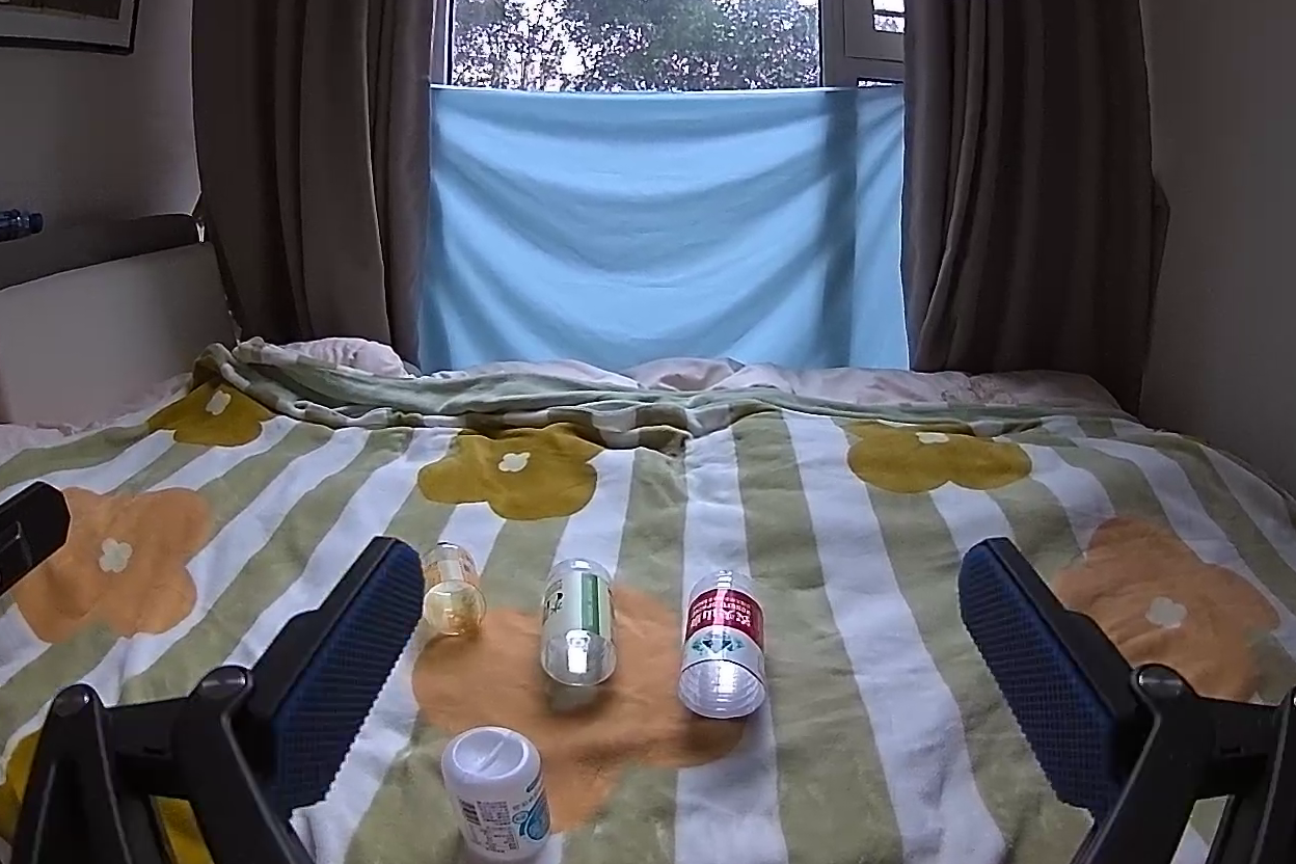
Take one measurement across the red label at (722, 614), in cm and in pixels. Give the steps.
Physical size ≈ 5.7 cm
Opposite edges: (688, 610), (763, 619)
Size in the image = √((763 − 688)² + (619 − 610)²) = 76 px
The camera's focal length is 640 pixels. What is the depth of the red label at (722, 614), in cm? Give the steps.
Distance from the camera = focal length × physical size / size in the image = 640 × 5.7 / 76 = 48.0 cm
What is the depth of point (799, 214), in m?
1.340
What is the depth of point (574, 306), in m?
1.346
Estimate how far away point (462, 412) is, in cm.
90.8
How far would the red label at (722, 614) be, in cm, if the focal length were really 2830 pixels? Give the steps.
Distance from the camera = focal length × physical size / size in the image = 2830 × 5.7 / 76 = 212.2 cm
